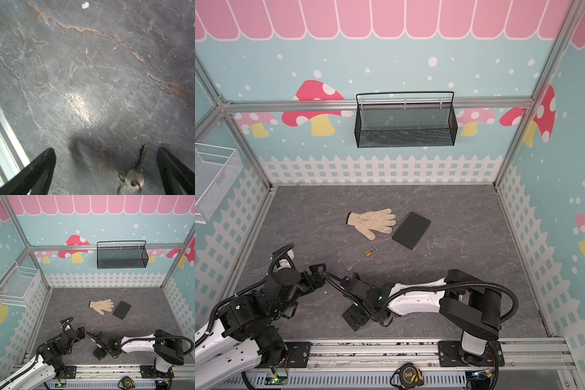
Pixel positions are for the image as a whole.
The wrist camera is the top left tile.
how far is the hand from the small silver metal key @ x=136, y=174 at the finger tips 1.4 inches
